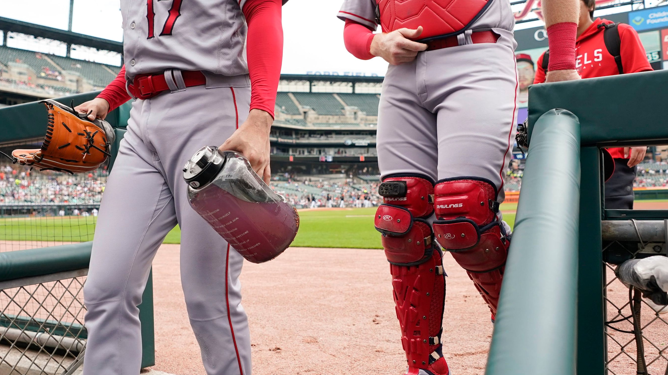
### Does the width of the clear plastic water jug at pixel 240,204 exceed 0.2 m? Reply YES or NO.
NO

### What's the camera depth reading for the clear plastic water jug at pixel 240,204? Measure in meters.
1.62

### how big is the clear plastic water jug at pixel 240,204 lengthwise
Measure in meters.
0.30

